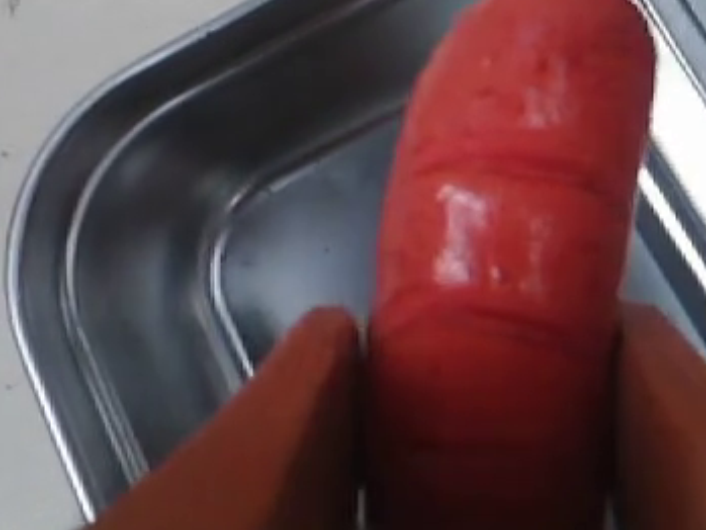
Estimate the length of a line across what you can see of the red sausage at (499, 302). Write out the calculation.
Real size ≈ 2.7 cm
Endpoints: (378, 292), (618, 312)
Size in pixels = sqrt((618 - 378)^2 + (312 - 292)^2) = 241 px
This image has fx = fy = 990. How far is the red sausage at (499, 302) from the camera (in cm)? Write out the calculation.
Distance = focal length * real size / size in pixels = 990 * 2.7 / 241 = 11.1 cm
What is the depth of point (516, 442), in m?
0.103
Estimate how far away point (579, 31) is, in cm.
11.1
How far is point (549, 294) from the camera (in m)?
0.104
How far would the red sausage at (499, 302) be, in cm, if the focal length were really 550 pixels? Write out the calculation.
Distance = focal length * real size / size in pixels = 550 * 2.7 / 241 = 6.2 cm
